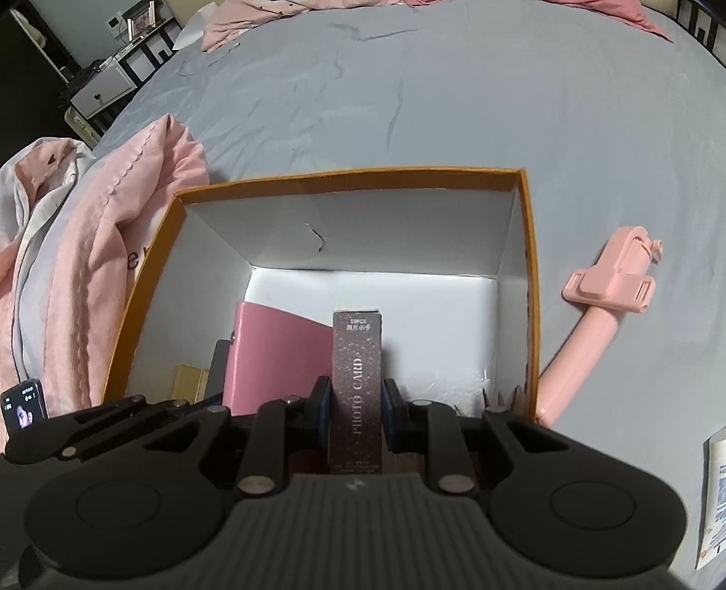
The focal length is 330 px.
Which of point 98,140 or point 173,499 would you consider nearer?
point 173,499

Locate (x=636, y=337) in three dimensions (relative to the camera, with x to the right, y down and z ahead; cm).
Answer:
(21.1, 2.5, 19.3)

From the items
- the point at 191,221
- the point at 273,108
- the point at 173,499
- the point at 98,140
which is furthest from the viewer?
the point at 98,140

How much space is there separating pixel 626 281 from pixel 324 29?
71.1 centimetres

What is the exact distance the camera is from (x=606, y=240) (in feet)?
0.749

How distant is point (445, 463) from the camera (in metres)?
0.063

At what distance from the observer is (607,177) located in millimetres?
250

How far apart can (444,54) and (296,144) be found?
27.1cm

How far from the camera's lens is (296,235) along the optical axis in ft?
0.760

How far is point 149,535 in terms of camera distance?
37 millimetres

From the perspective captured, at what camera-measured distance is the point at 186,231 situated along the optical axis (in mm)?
213

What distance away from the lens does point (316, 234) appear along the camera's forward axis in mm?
225

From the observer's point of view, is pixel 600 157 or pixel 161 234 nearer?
pixel 161 234

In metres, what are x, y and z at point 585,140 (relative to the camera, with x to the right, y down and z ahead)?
(0.242, -0.176, 0.272)

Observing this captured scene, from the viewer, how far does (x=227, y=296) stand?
0.872ft

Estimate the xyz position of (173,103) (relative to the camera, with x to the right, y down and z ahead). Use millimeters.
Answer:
(-410, -446, 575)

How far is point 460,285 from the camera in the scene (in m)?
0.245

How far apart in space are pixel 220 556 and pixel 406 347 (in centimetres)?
21.0

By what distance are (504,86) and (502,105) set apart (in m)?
0.046

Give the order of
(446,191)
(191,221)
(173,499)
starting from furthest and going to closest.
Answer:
(191,221)
(446,191)
(173,499)

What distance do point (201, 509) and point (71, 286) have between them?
240 millimetres

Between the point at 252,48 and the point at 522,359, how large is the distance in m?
0.826

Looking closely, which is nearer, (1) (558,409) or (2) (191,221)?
(1) (558,409)
